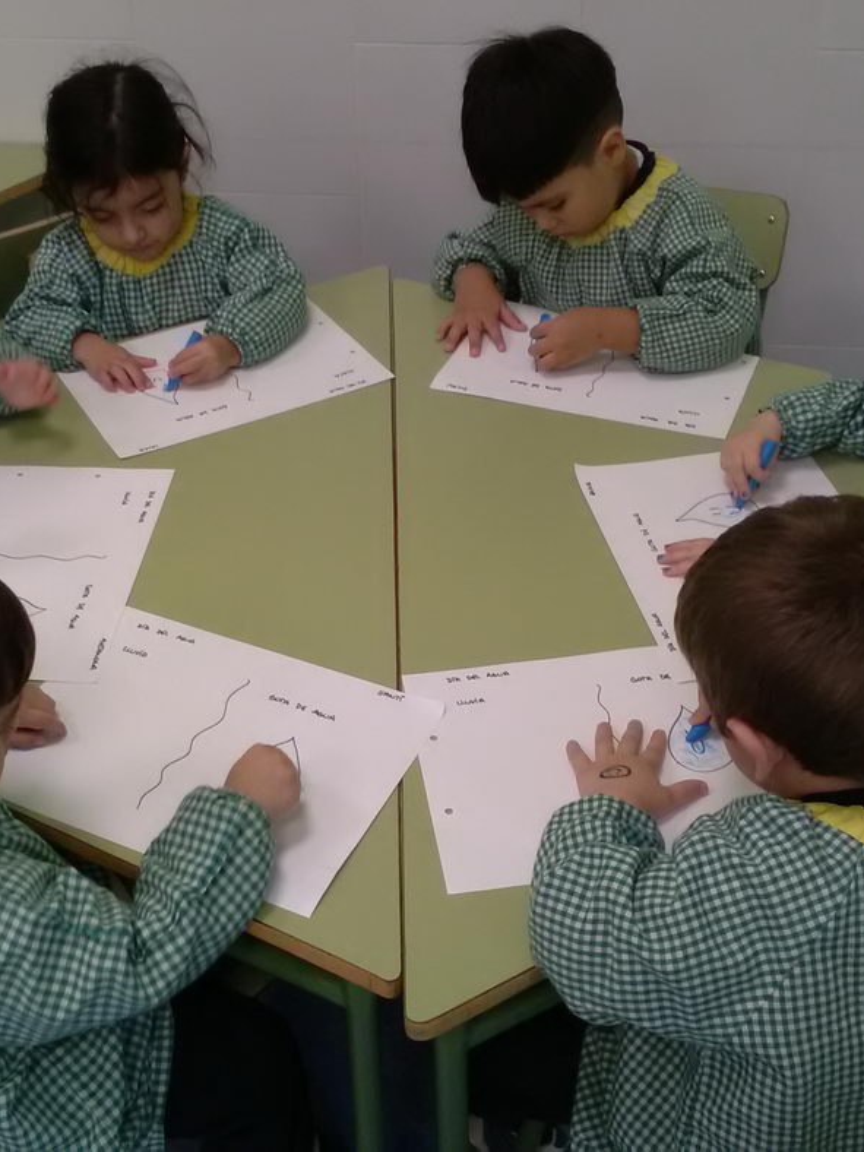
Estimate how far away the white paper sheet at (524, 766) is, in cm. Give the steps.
Edges: (438, 858), (755, 790)
Actual span ≈ 31.1 cm
Apparent span = √((755 − 438)² + (858 − 790)²) = 324 px
Focal length ≈ 1110 px
Distance = focal length × actual span ÷ apparent span = 1110 × 31.1 ÷ 324 = 106.5 cm
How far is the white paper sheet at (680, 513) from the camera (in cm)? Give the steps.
Edges: (580, 490), (835, 490)
Actual span ≈ 31.8 cm
Apparent span = 835 − 580 = 255 px
Distance = focal length × actual span ÷ apparent span = 1110 × 31.8 ÷ 255 = 138.4 cm
